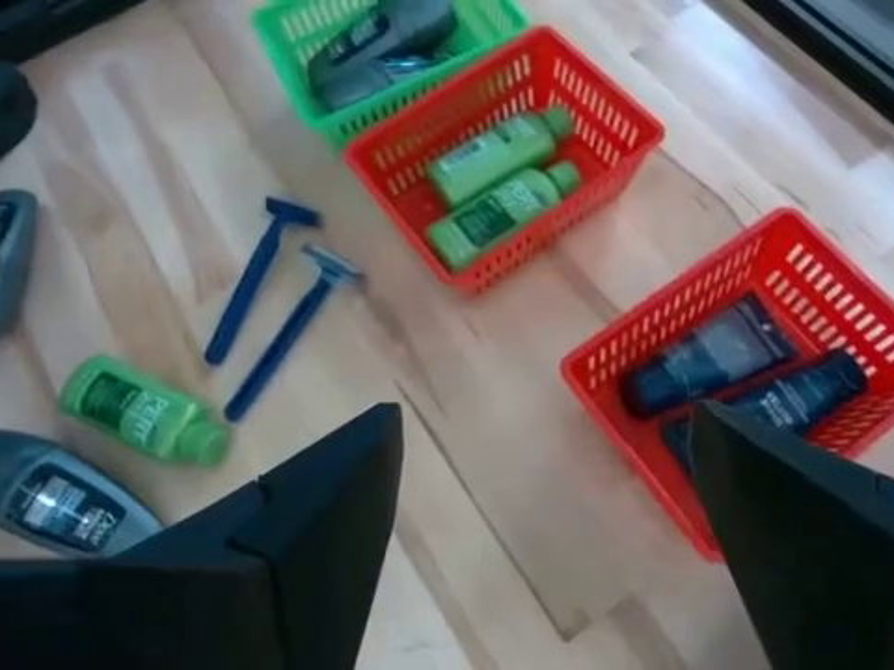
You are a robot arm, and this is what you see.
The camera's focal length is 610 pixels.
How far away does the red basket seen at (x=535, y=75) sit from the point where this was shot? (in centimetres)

From the viewpoint of this photo, the red basket seen at (x=535, y=75) is 39 cm away.

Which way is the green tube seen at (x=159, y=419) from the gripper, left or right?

To reach the green tube seen at (x=159, y=419), the hand has to go left.

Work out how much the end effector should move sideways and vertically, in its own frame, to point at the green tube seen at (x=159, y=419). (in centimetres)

In the end effector's frame, pointing the fingers straight at the green tube seen at (x=159, y=419) calls for a shift of 20 cm left and 10 cm down.

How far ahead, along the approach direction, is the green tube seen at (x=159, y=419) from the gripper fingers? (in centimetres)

To be level with the green tube seen at (x=159, y=419), the gripper must still advance 20 cm.

